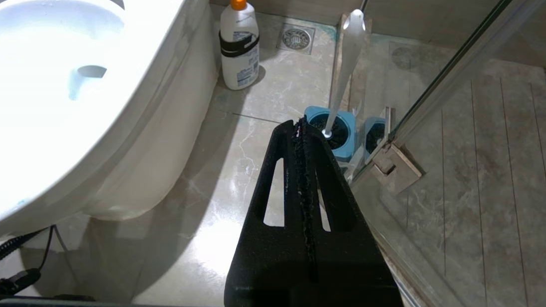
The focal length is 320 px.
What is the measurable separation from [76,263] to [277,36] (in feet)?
2.353

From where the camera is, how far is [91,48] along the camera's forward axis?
54.5 cm

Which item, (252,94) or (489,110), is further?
(252,94)

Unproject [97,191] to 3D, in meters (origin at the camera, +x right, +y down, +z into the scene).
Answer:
(-0.224, 0.047, 0.403)

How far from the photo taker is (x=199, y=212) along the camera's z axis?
2.218 ft

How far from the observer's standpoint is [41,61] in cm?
52.1

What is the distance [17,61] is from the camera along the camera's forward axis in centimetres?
49.5

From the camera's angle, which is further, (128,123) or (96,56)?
(96,56)

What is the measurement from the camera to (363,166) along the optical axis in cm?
49.6

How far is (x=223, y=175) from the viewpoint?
710 millimetres

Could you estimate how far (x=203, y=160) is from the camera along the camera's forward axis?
71.8 centimetres

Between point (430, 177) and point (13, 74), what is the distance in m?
0.630

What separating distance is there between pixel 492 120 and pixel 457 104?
3.2 centimetres

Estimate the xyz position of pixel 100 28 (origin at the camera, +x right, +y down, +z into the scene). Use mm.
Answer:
(-285, -205, 515)

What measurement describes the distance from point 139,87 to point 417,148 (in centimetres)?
32.3

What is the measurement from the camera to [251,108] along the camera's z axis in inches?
30.77

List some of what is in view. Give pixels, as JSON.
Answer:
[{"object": "brush", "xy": [345, 63]}, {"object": "glass shower door", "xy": [468, 63]}]
